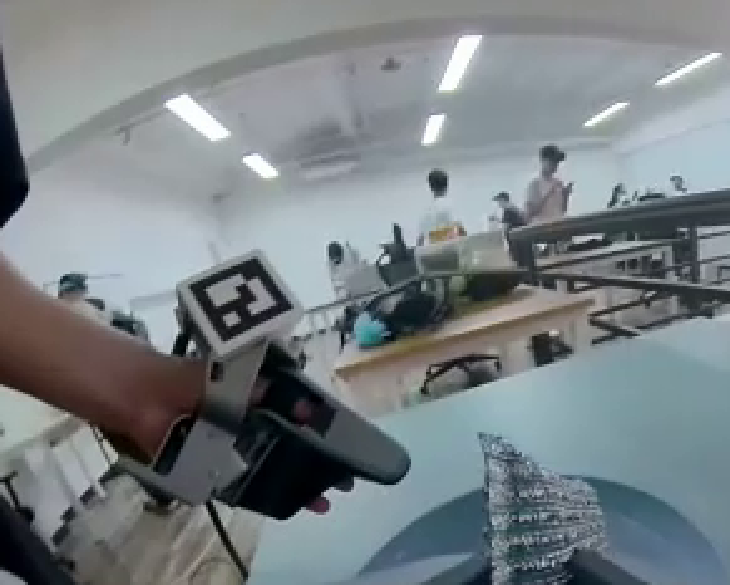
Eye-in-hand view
Estimate the distance between the camera and the plate at x=663, y=525.
[A] 0.116 m
[B] 0.229 m
[C] 0.083 m
[D] 0.163 m

D

Compute the depth of the spot at pixel x=435, y=478 in camera coordinates.
[A] 0.261 m
[B] 0.175 m
[C] 0.391 m

C

How far is the spot at pixel x=620, y=513 from me, looking through this camera?
[A] 0.199 m
[B] 0.321 m

A

The spot at pixel x=728, y=387 or the spot at pixel x=490, y=289, farther from camera?
[A] the spot at pixel x=490, y=289
[B] the spot at pixel x=728, y=387

A

When you look at this photo, can you tell me which of the two, the spot at pixel x=560, y=578 or the spot at pixel x=718, y=405, is positioned farther away from the camera that took it?
[A] the spot at pixel x=718, y=405
[B] the spot at pixel x=560, y=578

A

For this image, determine the depth of the spot at pixel x=620, y=124.
[A] 5.200 m
[B] 2.465 m

A

In the actual world, the spot at pixel x=435, y=478 is how far from the spot at pixel x=718, y=405?
[A] 0.513 m
[B] 0.354 m

B

Report the point-to-point distance between the plate at x=663, y=525 and the spot at pixel x=620, y=124.
[A] 33.898 m
[B] 11.878 m
[C] 20.066 m
[D] 7.032 m

D

